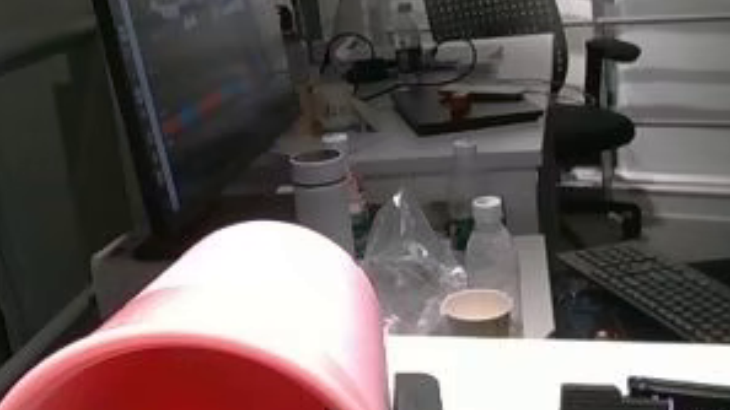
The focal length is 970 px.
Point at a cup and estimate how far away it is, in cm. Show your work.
Location: (478, 310)
Opposite edges: (443, 314), (512, 314)
Size in the image = 512 - 443 = 69 px
Real size ≈ 6.9 cm
Depth = focal length * real size / size in the image = 970 * 6.9 / 69 = 97.0 cm
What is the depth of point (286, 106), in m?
1.595
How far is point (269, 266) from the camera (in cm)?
18.3
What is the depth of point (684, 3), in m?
2.954
